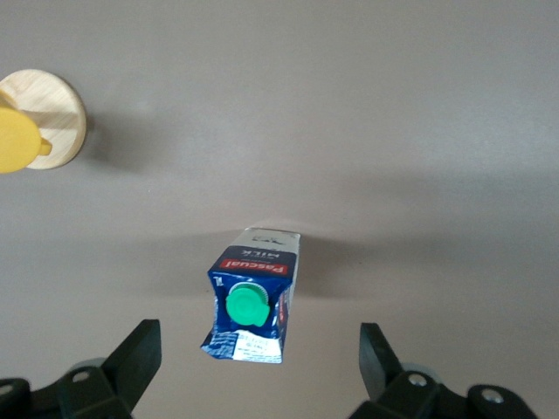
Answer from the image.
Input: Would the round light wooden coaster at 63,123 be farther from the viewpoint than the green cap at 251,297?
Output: Yes
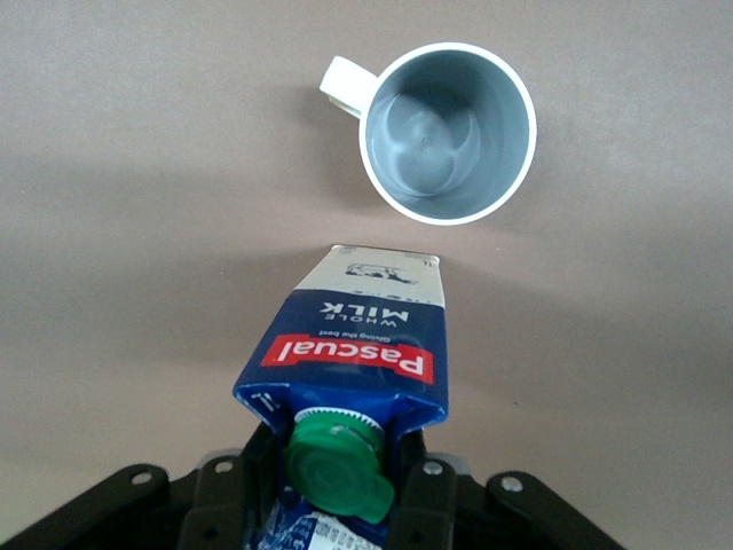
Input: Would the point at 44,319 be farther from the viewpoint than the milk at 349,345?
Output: Yes
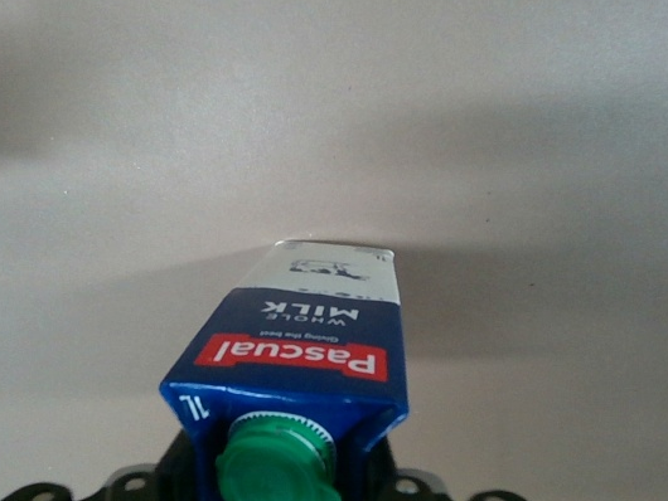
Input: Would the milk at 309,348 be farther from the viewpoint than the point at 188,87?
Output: No
